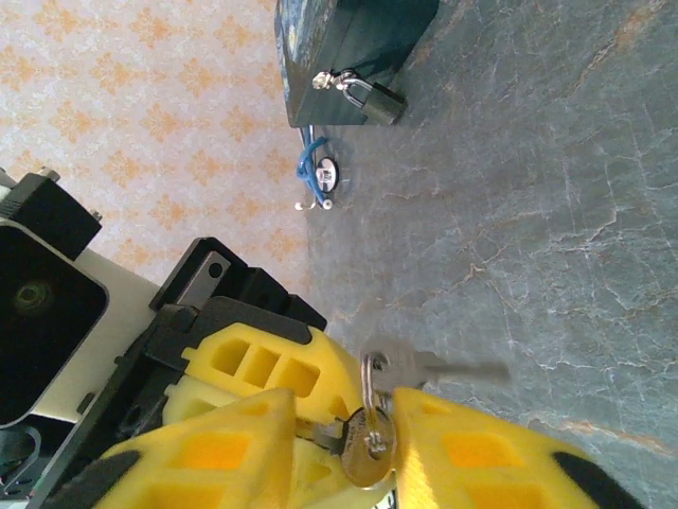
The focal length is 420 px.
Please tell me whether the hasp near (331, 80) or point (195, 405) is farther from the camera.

the hasp near (331, 80)

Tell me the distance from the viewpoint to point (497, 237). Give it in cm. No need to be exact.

25 centimetres

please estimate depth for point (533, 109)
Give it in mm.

212 millimetres

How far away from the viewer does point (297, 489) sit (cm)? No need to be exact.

9 centimetres

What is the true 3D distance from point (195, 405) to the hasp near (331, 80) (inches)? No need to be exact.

11 inches

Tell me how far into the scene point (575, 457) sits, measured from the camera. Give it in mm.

63 millimetres

